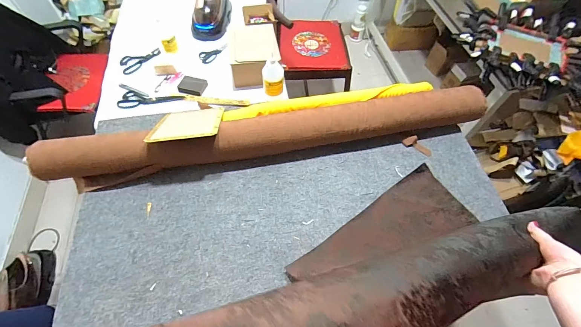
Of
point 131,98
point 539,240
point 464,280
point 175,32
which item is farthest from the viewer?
point 175,32

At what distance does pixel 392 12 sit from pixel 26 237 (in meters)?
2.599

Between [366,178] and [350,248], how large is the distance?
0.777 feet

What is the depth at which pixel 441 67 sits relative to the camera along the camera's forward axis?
2.033 m

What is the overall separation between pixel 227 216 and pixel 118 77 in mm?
716

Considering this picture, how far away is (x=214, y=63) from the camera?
1.155 m

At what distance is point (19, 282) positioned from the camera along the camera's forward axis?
1309 mm

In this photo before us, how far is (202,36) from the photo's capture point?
3.979 feet

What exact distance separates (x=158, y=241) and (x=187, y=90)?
561 millimetres

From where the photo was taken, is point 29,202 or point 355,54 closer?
point 29,202

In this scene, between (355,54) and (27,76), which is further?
(355,54)

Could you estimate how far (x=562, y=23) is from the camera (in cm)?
122.0

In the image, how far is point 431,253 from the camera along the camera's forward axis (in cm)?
36.6

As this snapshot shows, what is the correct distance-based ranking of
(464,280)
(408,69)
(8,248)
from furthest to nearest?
(408,69), (8,248), (464,280)

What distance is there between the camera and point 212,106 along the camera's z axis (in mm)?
1061

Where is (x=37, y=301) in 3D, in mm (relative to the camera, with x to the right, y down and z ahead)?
(-1183, 644, 1352)

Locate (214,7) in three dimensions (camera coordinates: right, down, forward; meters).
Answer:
(-0.314, -0.643, 1.190)

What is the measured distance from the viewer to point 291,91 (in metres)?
2.054

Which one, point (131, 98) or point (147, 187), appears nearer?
point (147, 187)

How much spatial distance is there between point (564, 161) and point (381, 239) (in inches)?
40.31

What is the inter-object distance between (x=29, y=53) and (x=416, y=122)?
1.767 meters

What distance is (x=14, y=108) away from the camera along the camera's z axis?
1355mm

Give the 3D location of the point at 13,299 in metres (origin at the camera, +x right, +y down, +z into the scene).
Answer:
(-1.214, 0.595, 1.267)
